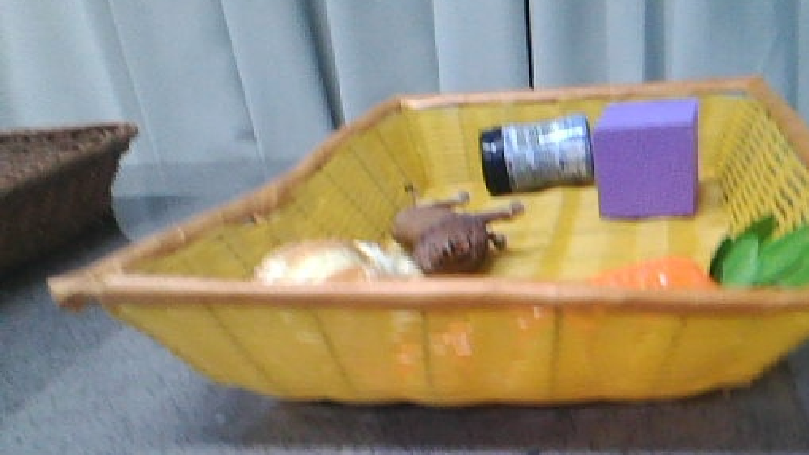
In terms of the image's left and right, which way does the yellow basket at (520, 333) go to reach the purple block at (644, 139)?
A. left B. right
=> B. right
Is the yellow basket at (520, 333) down or up from the purple block at (644, 139) as it appears in the image?
A. up B. down
=> B. down
If the gripper picked up the purple block at (644, 139), would it bring it closer to the camera or farther from the camera to place it at the yellow basket at (520, 333)?
A. closer B. farther
=> A. closer
For grasp planning: is the width of the purple block at (644, 139) less than 4.1 centimeters?
A. No B. Yes
=> A. No
